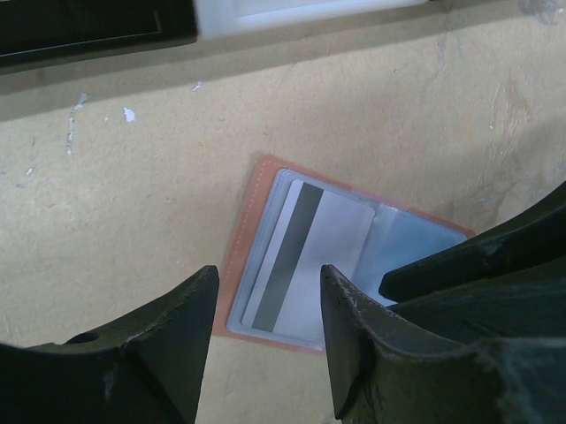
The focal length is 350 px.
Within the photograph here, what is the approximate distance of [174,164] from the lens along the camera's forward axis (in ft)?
0.59

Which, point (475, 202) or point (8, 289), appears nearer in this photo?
point (8, 289)

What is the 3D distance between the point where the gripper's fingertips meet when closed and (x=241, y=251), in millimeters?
48

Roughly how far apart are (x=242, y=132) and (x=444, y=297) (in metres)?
0.13

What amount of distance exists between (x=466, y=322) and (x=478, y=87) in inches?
6.58

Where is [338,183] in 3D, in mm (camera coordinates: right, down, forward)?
(30, -19, 204)

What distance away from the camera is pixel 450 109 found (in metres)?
0.22

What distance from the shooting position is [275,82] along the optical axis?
18.7cm

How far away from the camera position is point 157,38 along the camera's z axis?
142mm

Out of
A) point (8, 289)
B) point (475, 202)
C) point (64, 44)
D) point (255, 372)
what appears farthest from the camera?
point (475, 202)

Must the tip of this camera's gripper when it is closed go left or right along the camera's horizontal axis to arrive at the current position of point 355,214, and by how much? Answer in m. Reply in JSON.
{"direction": "right", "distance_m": 0.048}

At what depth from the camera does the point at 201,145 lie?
18.1 cm

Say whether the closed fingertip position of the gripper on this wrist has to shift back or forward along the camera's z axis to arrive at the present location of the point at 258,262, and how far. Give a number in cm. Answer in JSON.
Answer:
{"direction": "forward", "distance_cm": 4.4}

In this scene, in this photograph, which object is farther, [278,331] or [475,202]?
[475,202]

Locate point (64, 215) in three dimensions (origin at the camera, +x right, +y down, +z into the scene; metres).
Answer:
(-0.110, 0.000, 0.168)

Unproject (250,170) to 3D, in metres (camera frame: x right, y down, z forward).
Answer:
(-0.020, -0.025, 0.189)

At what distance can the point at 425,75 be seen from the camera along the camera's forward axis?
210 millimetres

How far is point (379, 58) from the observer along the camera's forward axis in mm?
201

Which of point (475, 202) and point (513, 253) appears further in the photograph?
point (475, 202)

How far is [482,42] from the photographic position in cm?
21.8

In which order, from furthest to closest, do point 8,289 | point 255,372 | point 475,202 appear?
point 475,202 > point 255,372 > point 8,289

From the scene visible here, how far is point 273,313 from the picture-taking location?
197mm

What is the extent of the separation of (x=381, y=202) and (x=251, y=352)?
4.70 inches

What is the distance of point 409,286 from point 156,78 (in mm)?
162

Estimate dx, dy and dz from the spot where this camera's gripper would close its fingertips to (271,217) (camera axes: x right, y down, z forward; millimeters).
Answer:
(-1, -23, 42)

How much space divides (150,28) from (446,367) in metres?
0.15

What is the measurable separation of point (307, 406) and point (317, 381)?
0.02 meters
